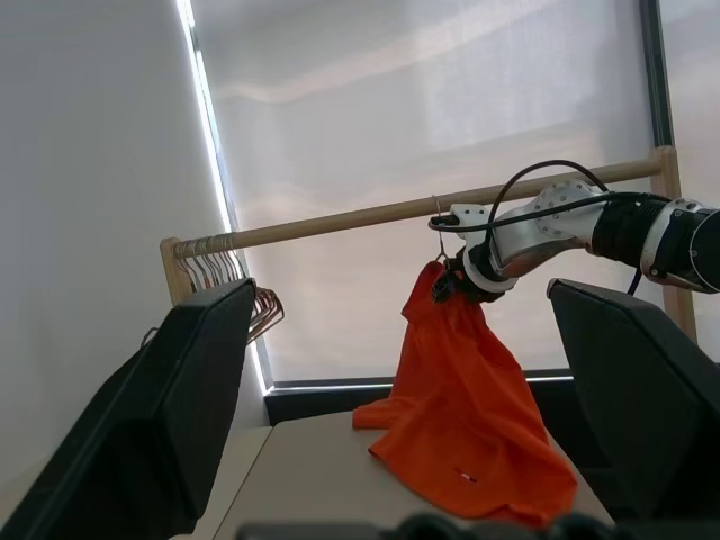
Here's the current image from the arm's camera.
What's the distance from my viewpoint to the wooden rail at (371, 214)?
(A) 717 mm (B) 1046 mm
(A) 717 mm
What distance is the point at (480, 509) from the camera at?
(A) 1081 mm (B) 688 mm (C) 437 mm
(C) 437 mm
how about the point at (462, 278), is it farther than 330 mm from the camera
(A) No (B) Yes
(B) Yes
Do you think the point at (530, 77) or the point at (425, 426) is closer to the camera?
(A) the point at (530, 77) (B) the point at (425, 426)
(B) the point at (425, 426)
Please determine how far apart the wooden rail at (371, 214) and the point at (480, 509) are.
(A) 234 mm (B) 444 mm
(B) 444 mm
How much distance separates the camera from the point at (642, 114)?
(A) 4582 mm (B) 1807 mm (C) 1135 mm (D) 2878 mm
(C) 1135 mm
